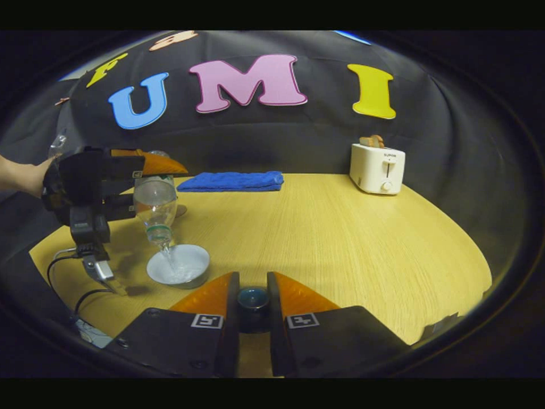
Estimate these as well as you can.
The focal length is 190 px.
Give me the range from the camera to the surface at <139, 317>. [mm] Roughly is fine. 50
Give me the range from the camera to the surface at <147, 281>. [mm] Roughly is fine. 216
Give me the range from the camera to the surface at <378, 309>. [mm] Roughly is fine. 167
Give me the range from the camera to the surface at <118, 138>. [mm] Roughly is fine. 560
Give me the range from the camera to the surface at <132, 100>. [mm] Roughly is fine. 467
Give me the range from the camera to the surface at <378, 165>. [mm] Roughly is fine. 451
